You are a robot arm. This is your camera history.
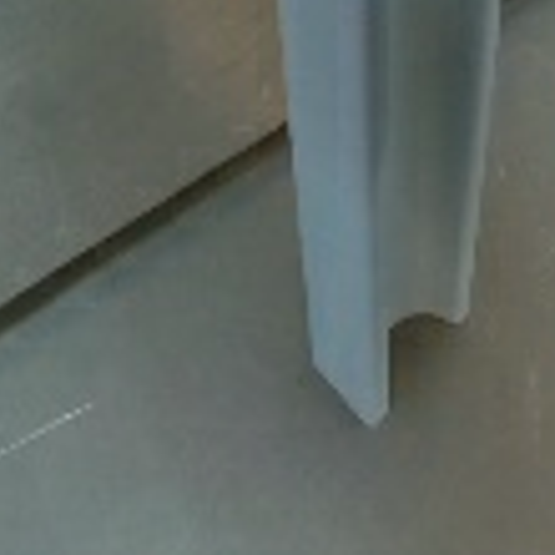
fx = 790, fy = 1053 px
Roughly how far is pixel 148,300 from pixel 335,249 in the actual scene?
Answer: ~0.075 m
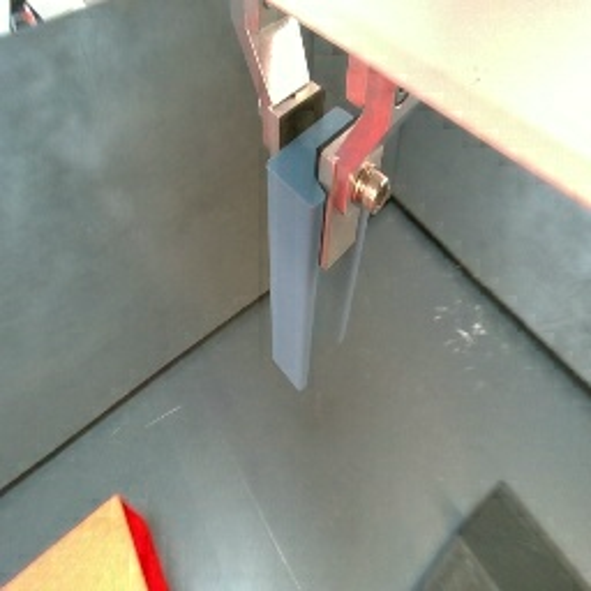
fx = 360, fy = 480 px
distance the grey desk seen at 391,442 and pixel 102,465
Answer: About 0.222 m, straight-line.
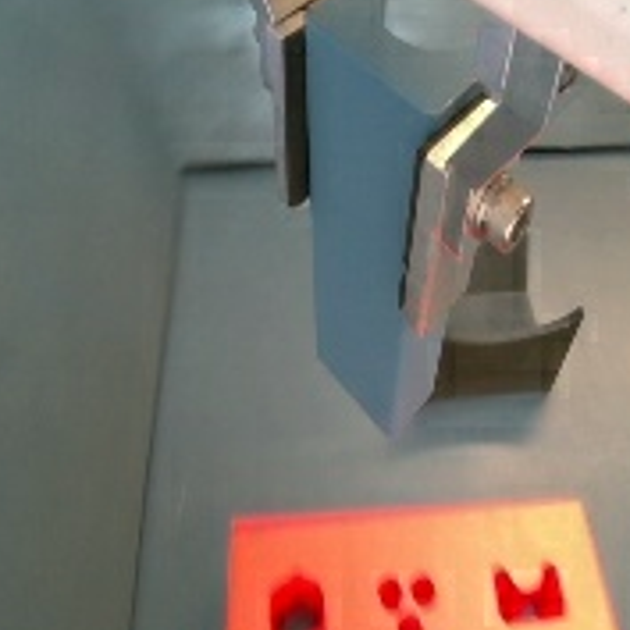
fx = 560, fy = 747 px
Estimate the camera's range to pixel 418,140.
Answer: 0.117 m, roughly.
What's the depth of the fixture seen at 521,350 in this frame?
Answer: 0.422 m from the camera.
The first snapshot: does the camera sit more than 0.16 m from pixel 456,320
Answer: yep
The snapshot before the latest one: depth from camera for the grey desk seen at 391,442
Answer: Looks like 0.279 m.
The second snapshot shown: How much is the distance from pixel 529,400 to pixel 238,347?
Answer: About 0.244 m.
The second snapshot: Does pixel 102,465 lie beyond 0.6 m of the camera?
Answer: nope
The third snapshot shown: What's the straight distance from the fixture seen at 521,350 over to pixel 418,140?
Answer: Around 0.338 m, point to point.
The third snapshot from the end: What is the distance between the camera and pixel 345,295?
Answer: 0.170 m from the camera.
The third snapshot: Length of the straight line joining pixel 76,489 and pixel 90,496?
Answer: It comes to 0.010 m.
